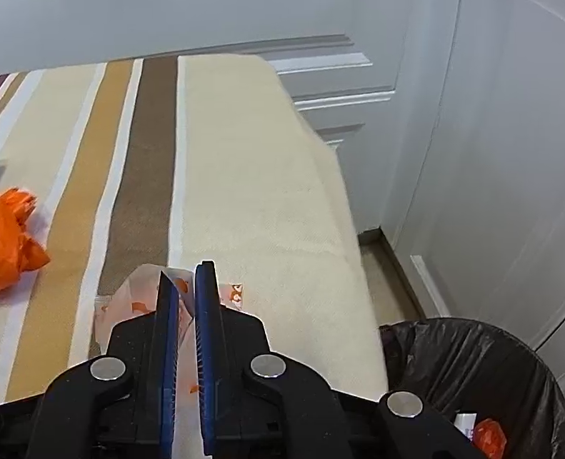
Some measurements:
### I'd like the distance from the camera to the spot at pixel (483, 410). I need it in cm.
43.7 cm

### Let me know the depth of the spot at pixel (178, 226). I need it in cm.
20.6 cm

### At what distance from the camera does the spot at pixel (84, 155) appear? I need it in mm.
242 mm

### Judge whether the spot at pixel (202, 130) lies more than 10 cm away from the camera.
Yes

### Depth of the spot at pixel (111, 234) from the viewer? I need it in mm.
200 mm

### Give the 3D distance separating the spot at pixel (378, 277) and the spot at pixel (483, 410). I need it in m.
0.493 m

